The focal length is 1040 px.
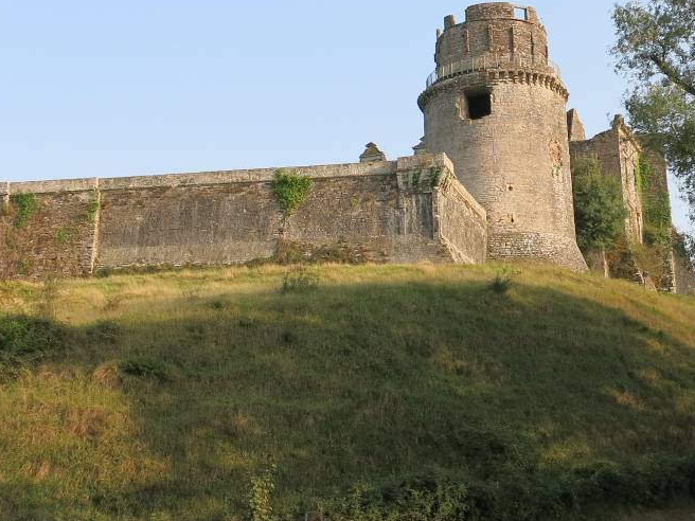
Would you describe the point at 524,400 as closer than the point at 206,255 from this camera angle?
Yes

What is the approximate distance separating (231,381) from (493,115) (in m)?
21.2

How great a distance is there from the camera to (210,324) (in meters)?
25.7

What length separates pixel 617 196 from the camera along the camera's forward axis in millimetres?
44733

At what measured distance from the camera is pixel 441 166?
34661 mm

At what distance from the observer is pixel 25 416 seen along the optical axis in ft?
64.8

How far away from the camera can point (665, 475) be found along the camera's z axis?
63.0 ft

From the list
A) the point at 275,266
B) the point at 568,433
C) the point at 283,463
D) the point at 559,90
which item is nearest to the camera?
the point at 283,463

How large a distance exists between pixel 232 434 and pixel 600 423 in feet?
26.1

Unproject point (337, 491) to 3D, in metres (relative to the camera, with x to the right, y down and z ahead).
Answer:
(-0.16, 3.61, 16.35)

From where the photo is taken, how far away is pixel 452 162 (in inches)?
1593

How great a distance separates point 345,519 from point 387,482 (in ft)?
4.85

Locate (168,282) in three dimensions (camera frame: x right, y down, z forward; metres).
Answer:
(-5.60, 0.68, 32.65)

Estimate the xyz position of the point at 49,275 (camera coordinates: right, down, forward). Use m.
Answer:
(-10.27, 0.53, 35.73)

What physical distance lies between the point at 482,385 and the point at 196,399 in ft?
21.0

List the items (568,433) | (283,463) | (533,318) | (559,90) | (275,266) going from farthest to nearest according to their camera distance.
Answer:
(559,90)
(275,266)
(533,318)
(568,433)
(283,463)

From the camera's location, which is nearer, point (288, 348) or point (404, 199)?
point (288, 348)

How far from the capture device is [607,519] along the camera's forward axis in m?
18.0

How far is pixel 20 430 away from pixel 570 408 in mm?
11375

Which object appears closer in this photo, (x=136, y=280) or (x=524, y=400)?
(x=524, y=400)

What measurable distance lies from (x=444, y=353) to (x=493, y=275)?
27.8 feet

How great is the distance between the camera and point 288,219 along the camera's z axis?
35.6 meters

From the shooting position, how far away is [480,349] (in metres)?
25.6
